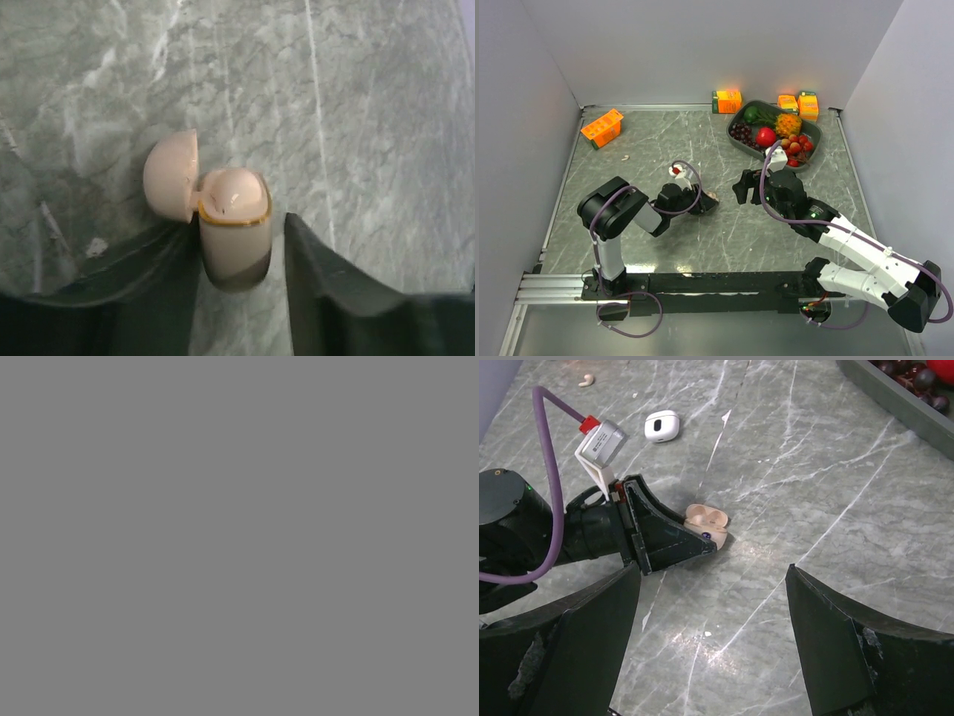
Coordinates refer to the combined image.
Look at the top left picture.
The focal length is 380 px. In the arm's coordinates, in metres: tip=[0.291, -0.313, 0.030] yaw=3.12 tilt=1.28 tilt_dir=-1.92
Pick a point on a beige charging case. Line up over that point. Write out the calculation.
Beige charging case: at (234, 221)
Spot straight below the gripper: (213, 222)
Error right in the picture ≈ -0.023 m (measured in the arm's xy plane; from this camera angle, the point appears right of the landing spot)
Error up in the picture ≈ -0.004 m
Picture right, in the arm's axes = (cos(yaw), sin(yaw)) = (cos(3.12), sin(3.12)) = (-1.000, 0.022)
Picture up, in the arm's axes = (-sin(yaw), cos(yaw)) = (-0.022, -1.000)
Move = error right × picture right + error up × picture up = -0.023 × (-1.000, 0.022) + (-0.004) × (-0.022, -1.000) = (0.023, 0.003) m
Target = tip + move = (0.291, -0.313) + (0.023, 0.003) = (0.314, -0.310) m
Length of the move = √(0.023² + 0.003²) = 0.023 m
Lined up to begin with (within 0.02 m)? 0.023 ≥ 0.02, so no
